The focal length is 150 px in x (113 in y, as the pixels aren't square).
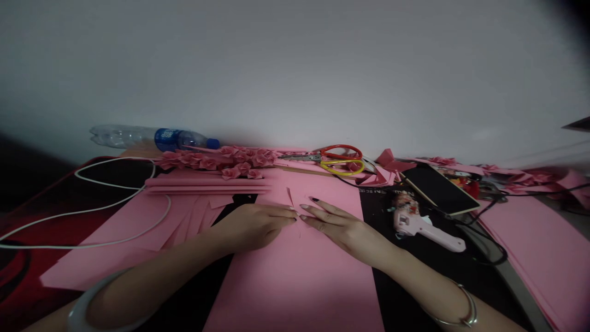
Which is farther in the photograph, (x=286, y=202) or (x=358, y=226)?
(x=286, y=202)

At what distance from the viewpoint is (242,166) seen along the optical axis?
0.303 meters

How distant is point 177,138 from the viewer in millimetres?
301

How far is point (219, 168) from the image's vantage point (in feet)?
0.992

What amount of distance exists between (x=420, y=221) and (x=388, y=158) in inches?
7.65

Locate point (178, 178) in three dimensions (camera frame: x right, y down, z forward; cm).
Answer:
(-23.5, 3.2, 29.2)

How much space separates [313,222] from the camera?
24.9cm

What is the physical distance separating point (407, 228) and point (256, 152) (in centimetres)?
34.1

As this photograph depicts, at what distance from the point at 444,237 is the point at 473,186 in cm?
20.4

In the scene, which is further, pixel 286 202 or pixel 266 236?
pixel 286 202

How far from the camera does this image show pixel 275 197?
28.9 cm

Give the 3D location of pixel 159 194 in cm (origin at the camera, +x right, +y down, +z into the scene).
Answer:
(-24.2, 6.6, 26.0)

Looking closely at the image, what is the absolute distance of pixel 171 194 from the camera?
0.264 meters

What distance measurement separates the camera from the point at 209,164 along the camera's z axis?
11.69 inches

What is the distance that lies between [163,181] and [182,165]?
5.0 centimetres

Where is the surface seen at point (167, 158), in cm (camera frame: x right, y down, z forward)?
(-24.9, -2.0, 28.3)

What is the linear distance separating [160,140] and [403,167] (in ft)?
1.792

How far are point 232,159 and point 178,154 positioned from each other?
100mm

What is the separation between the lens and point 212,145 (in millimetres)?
328

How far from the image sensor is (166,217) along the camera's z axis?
9.37 inches
